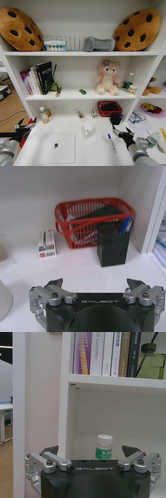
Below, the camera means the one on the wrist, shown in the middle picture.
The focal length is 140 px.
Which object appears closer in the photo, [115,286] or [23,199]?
[115,286]

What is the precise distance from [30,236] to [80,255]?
0.234 meters

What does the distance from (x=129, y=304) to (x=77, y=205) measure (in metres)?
0.479

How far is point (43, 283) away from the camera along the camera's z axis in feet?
1.152

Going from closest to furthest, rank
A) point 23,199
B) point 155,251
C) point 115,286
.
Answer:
point 115,286
point 155,251
point 23,199

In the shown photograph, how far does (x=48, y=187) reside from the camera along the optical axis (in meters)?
0.496

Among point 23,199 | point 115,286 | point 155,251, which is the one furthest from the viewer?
point 23,199

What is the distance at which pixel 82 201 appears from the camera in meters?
0.528

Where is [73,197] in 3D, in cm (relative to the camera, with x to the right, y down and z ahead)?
(-3.7, -20.1, 52.9)

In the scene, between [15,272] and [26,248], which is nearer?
[15,272]

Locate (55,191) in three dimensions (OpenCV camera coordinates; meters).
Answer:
(-0.102, -0.213, 0.507)

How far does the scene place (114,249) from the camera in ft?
1.156

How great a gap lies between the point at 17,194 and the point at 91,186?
0.275 meters

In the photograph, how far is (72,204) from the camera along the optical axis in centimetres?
52.9

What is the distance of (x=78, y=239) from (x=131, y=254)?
0.175 m

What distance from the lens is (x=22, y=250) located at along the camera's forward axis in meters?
0.468

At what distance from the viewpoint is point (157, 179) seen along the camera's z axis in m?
0.312

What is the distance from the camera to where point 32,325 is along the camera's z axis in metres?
0.275

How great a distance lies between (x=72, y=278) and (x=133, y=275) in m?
0.165

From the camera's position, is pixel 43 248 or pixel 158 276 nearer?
pixel 158 276

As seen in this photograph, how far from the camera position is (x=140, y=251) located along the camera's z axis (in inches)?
16.75

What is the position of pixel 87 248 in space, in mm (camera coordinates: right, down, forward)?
(14, -3, 457)

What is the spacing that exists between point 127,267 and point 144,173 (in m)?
0.263
